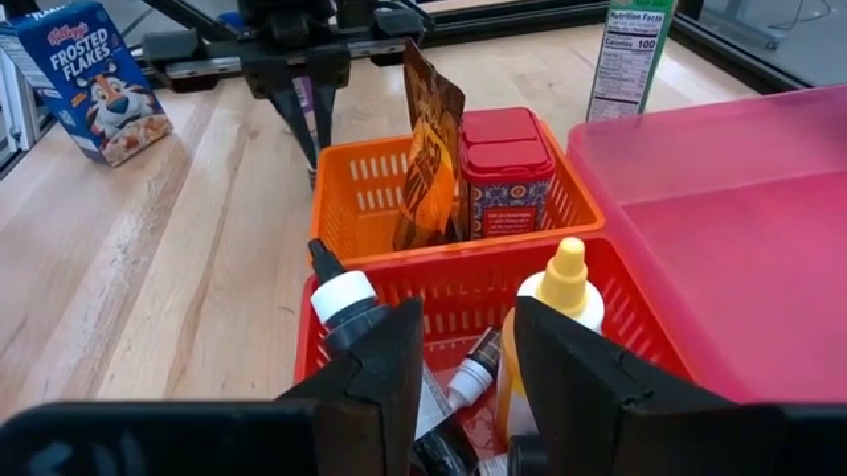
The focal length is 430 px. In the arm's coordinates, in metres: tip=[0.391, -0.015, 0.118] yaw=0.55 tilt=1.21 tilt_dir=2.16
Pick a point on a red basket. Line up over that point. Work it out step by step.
Red basket: at (466, 282)
Spot straight below the gripper: (475, 454)
Gap right in the image: about 0.002 m
Gap up in the image: about 0.078 m
Image right, in the arm's axes = (cos(yaw), sin(yaw)) = (cos(0.55), sin(0.55)) = (0.853, 0.523)
Image up, in the arm's axes = (-sin(yaw), cos(yaw)) = (-0.523, 0.853)
Move = gap right * image right + gap up * image up = 0.002 * (0.853, 0.523) + 0.078 * (-0.523, 0.853) = (-0.039, 0.068) m
Target = tip + move = (0.391, -0.015) + (-0.039, 0.068) = (0.352, 0.053) m
Distance to move = sqrt((-0.039)^2 + 0.068^2) = 0.078 m
Lined up before moving (within 0.02 m)? 0.078 >= 0.02, so no
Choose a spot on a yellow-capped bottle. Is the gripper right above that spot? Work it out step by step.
Yellow-capped bottle: at (560, 286)
Spot straight below the gripper: (475, 454)
Gap right in the image: about 0.027 m
Gap up in the image: about 0.014 m
Image right, in the arm's axes = (cos(yaw), sin(yaw)) = (cos(0.55), sin(0.55)) = (0.853, 0.523)
Image up, in the arm's axes = (-sin(yaw), cos(yaw)) = (-0.523, 0.853)
Move = gap right * image right + gap up * image up = 0.027 * (0.853, 0.523) + 0.014 * (-0.523, 0.853) = (0.016, 0.026) m
Target = tip + move = (0.391, -0.015) + (0.016, 0.026) = (0.407, 0.011) m
Distance to move = sqrt(0.016^2 + 0.026^2) = 0.031 m
Lined up (within 0.02 m)? 0.031 >= 0.02, so no
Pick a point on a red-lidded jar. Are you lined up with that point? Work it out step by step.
Red-lidded jar: at (507, 159)
Spot straight below the gripper: (475, 454)
Gap right in the image: about 0.027 m
Gap up in the image: about 0.118 m
Image right, in the arm's axes = (cos(yaw), sin(yaw)) = (cos(0.55), sin(0.55)) = (0.853, 0.523)
Image up, in the arm's axes = (-sin(yaw), cos(yaw)) = (-0.523, 0.853)
Move = gap right * image right + gap up * image up = 0.027 * (0.853, 0.523) + 0.118 * (-0.523, 0.853) = (-0.039, 0.115) m
Target = tip + move = (0.391, -0.015) + (-0.039, 0.115) = (0.352, 0.100) m
Distance to move = sqrt((-0.039)^2 + 0.115^2) = 0.121 m
Lined up (within 0.02 m)? 0.121 >= 0.02, so no
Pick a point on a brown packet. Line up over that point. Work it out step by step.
Brown packet: at (428, 226)
Spot straight below the gripper: (475, 454)
Gap right in the image: about -0.016 m
Gap up in the image: about 0.117 m
Image right, in the arm's axes = (cos(yaw), sin(yaw)) = (cos(0.55), sin(0.55)) = (0.853, 0.523)
Image up, in the arm's axes = (-sin(yaw), cos(yaw)) = (-0.523, 0.853)
Move = gap right * image right + gap up * image up = -0.016 * (0.853, 0.523) + 0.117 * (-0.523, 0.853) = (-0.075, 0.091) m
Target = tip + move = (0.391, -0.015) + (-0.075, 0.091) = (0.316, 0.076) m
Distance to move = sqrt((-0.075)^2 + 0.091^2) = 0.118 m
Lined up before moving (within 0.02 m)? 0.118 >= 0.02, so no
